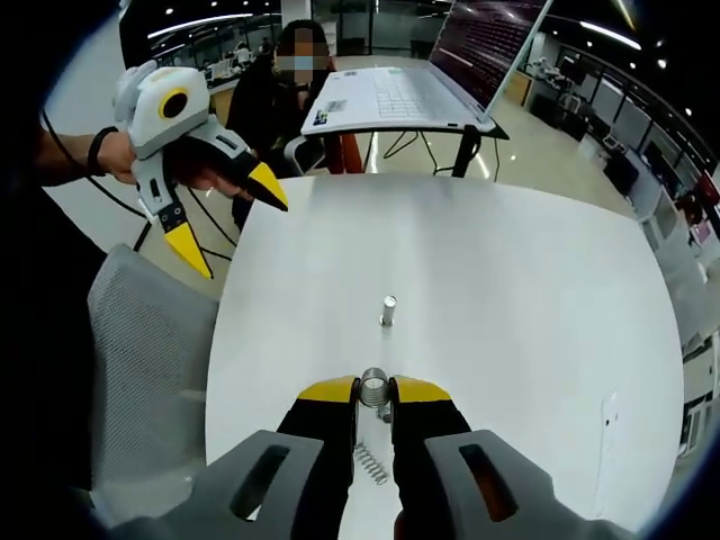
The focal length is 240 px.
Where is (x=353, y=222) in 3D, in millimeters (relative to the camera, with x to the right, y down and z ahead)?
(-23, -80, 350)

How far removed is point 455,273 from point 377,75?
0.434 metres

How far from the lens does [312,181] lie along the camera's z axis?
40.2 cm

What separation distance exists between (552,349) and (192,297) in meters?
0.493

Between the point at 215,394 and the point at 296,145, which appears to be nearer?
the point at 215,394

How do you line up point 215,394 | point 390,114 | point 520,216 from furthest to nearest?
point 520,216
point 390,114
point 215,394

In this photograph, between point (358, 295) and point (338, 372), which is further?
point (358, 295)

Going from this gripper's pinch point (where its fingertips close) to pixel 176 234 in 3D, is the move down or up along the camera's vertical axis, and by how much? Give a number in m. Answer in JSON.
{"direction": "up", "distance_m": 0.091}

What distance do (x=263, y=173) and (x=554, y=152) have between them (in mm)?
3567

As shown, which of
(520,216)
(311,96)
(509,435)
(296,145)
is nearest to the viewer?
(509,435)

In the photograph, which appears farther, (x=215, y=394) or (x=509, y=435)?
(x=215, y=394)

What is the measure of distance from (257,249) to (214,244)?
4.357 ft

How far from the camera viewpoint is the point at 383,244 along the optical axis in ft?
1.080

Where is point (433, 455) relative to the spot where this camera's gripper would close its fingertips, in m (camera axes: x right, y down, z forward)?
(0.013, -0.015, -0.078)

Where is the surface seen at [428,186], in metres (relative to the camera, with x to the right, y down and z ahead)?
(0.105, -0.159, 0.396)

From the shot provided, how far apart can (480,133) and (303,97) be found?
0.760 metres

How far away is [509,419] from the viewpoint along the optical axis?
20.8 cm

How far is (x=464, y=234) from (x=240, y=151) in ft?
1.033

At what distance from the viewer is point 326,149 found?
1.107 m

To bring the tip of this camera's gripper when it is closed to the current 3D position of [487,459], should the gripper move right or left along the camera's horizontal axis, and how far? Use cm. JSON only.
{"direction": "right", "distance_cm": 2.7}

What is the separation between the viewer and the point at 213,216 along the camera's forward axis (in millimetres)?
1466

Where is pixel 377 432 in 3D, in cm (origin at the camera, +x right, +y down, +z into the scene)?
(0.9, 16.4, 21.0)

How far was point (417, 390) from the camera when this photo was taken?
0.090 meters

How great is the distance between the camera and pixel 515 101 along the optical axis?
2.998 meters

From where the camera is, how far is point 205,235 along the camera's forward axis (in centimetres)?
137.0

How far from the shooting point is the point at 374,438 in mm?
207

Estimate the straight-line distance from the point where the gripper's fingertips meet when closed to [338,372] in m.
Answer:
0.132
